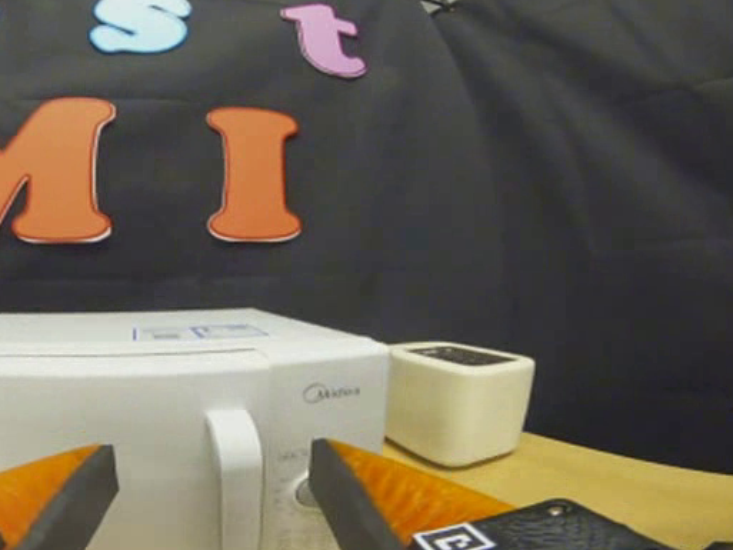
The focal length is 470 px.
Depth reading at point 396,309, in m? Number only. 0.689
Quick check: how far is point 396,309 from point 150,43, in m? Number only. 0.705
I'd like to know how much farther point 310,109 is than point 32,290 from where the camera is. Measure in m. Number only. 0.140
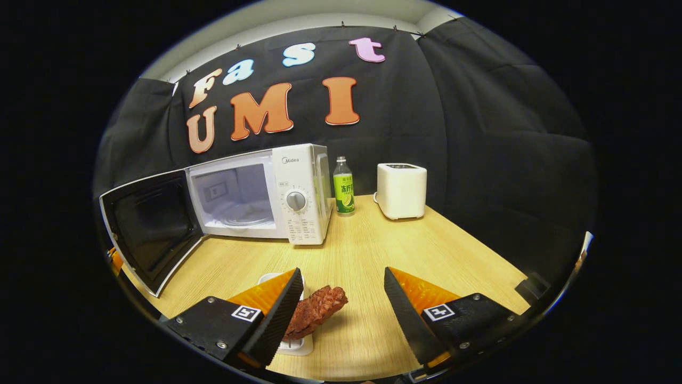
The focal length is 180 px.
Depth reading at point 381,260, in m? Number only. 0.305
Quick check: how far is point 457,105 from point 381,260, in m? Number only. 0.876
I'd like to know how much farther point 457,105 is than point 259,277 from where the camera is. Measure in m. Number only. 0.315
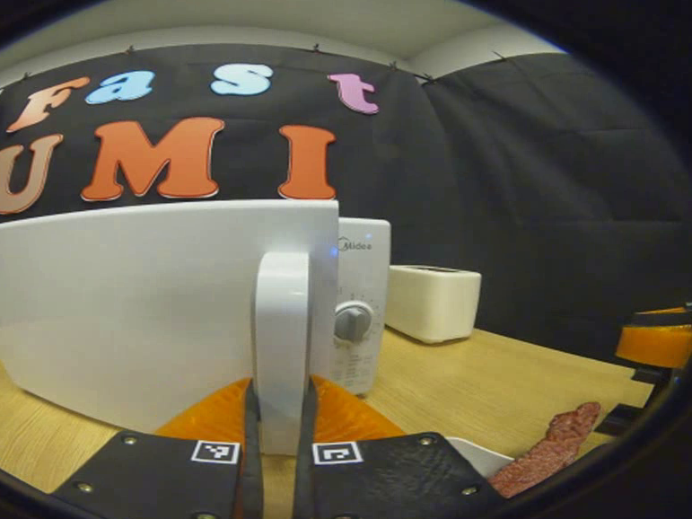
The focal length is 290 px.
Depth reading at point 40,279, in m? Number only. 0.100
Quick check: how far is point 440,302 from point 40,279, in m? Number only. 0.455
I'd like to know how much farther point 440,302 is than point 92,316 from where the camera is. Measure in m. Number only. 0.296
